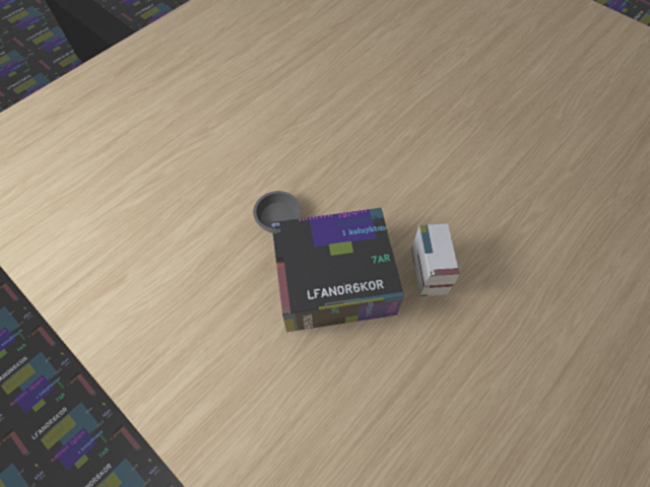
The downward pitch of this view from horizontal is 61°.
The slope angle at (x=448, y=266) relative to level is 0°.
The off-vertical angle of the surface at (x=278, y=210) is 90°.
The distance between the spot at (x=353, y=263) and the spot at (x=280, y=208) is 14.3 cm.
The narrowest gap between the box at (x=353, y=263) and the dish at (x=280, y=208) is 0.9 cm.
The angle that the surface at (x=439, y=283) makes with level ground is 90°.
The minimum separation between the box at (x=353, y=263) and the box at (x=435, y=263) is 3.0 cm.
